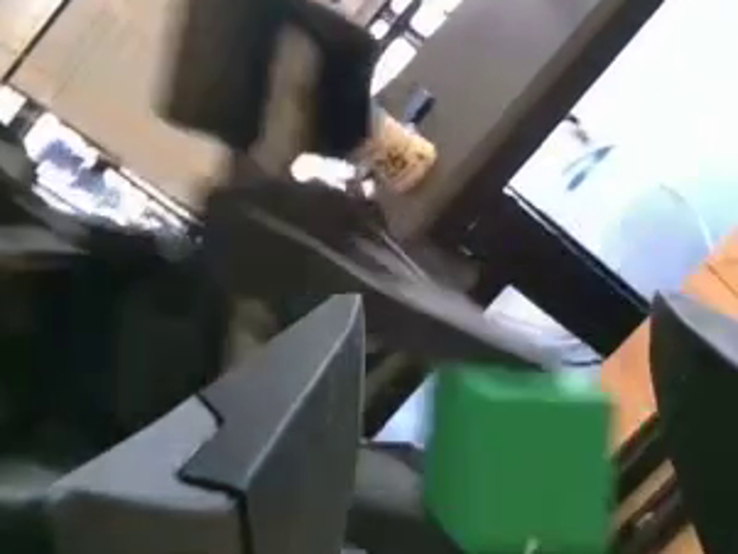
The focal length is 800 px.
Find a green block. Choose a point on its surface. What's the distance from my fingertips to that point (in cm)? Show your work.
Where the fingertips would meet: at (514, 323), depth ≈ 10.9 cm
Green block: at (518, 476), depth ≈ 14.8 cm
Forward = object depth − fingertip depth = 14.8 − 10.9 = 3.9 cm
Right of the fingertips ≈ 0.5 cm
Down from the fingertips ≈ 3.5 cm
Distance = √(forward² + right² + down²) = √(3.9² + 0.5² + 3.5²) = 5.3 cm
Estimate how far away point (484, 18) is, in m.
1.12
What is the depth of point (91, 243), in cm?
20.1
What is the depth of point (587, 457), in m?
0.15
